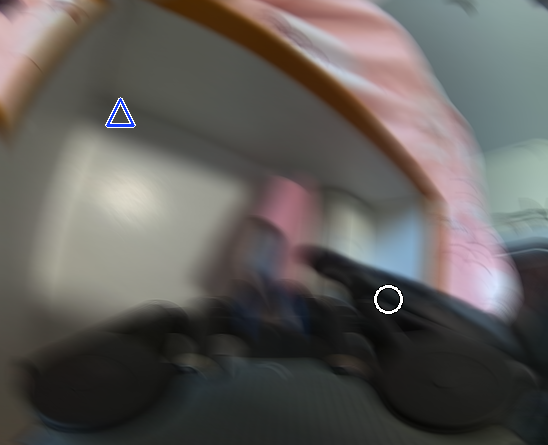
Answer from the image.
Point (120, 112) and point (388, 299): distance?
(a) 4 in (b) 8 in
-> (b) 8 in
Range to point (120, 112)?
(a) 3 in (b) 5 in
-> (b) 5 in
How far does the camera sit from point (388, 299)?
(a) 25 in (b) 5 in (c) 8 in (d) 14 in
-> (b) 5 in
